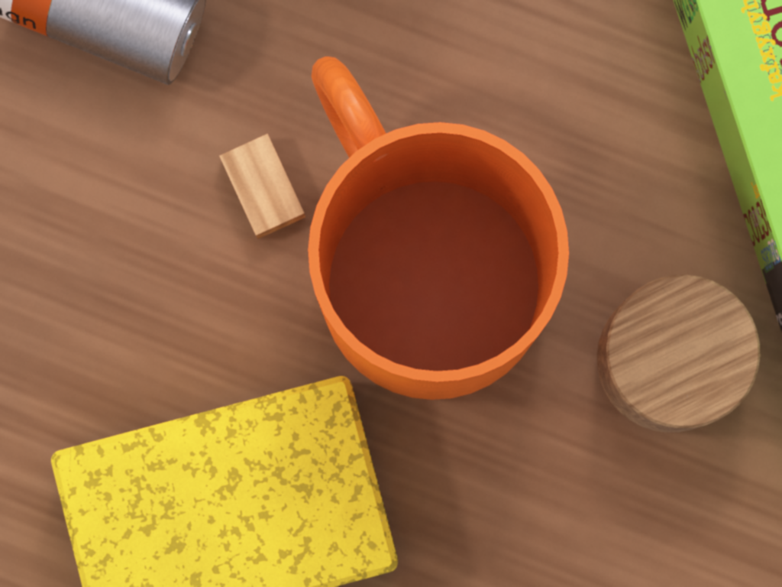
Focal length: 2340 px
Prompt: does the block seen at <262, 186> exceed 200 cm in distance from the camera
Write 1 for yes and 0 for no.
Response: 0

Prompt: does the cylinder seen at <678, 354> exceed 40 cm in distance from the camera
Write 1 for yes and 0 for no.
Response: 1

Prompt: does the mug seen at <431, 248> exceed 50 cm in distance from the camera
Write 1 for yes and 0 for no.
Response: 1

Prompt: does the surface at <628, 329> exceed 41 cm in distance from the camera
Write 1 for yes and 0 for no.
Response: 1

